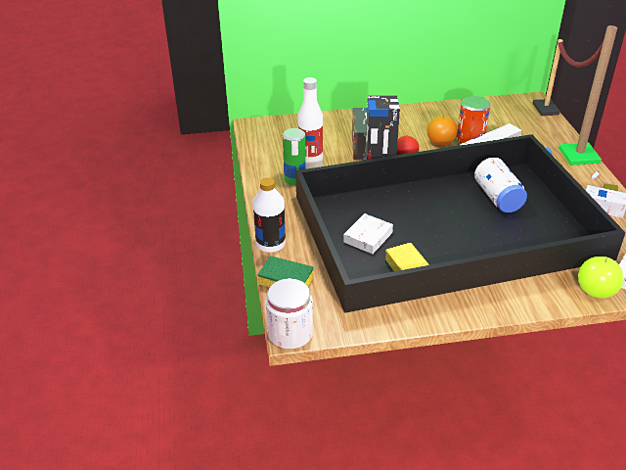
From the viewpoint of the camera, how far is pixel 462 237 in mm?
1606

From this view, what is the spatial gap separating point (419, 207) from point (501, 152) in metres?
0.276

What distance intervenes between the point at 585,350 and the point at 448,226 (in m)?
1.142

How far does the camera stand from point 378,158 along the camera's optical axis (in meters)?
1.724

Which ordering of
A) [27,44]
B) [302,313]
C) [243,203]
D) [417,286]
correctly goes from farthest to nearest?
[27,44] → [243,203] → [417,286] → [302,313]

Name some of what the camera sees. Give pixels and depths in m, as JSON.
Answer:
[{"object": "can", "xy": [472, 118], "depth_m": 1.847}, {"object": "box", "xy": [608, 200], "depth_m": 1.649}]

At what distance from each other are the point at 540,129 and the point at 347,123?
0.517 metres

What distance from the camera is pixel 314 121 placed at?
5.690 feet

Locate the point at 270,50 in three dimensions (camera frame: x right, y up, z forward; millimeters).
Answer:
(-111, 482, 1912)

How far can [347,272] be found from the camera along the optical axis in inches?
59.84

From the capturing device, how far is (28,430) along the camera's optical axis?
7.421 ft

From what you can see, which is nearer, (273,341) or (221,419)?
(273,341)

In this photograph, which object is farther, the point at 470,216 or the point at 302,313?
the point at 470,216

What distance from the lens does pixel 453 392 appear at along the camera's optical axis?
7.751 ft

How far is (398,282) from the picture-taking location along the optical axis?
1418 mm

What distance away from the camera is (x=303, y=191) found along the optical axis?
1632mm

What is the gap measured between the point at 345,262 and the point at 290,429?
90.5cm

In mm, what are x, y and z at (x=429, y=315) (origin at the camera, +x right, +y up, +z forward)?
(228, -157, 1425)
